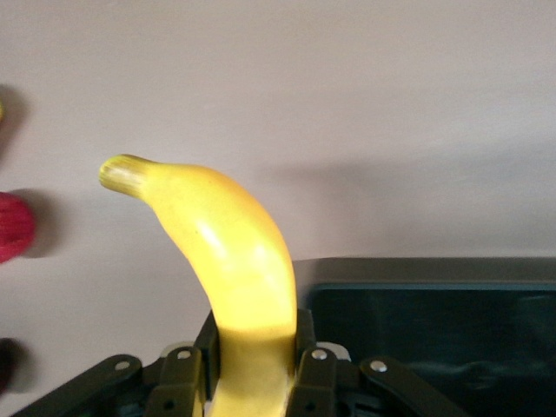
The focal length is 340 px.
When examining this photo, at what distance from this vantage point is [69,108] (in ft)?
1.04

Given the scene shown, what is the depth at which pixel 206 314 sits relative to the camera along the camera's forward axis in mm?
328

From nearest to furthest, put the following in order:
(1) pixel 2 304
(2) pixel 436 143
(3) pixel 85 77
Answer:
(2) pixel 436 143 < (3) pixel 85 77 < (1) pixel 2 304

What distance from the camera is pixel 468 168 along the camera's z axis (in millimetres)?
292

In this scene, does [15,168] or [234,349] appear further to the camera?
[15,168]

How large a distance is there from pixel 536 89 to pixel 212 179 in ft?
0.97

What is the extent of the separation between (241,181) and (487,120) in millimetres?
222

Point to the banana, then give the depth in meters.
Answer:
[231,251], 0.131 meters

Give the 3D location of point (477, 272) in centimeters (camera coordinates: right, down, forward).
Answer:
(17.6, 5.4, 29.9)

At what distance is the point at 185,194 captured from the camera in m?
0.14

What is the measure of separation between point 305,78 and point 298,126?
0.04 metres

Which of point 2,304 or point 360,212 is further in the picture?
point 2,304

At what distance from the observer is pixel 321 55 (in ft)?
0.96

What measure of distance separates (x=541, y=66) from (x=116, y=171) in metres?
0.34

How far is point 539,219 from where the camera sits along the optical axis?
29.1 cm

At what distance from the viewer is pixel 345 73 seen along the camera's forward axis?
293mm

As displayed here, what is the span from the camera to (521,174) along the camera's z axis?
0.29 metres

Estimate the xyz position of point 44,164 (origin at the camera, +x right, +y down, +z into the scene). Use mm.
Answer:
(-231, -47, 326)
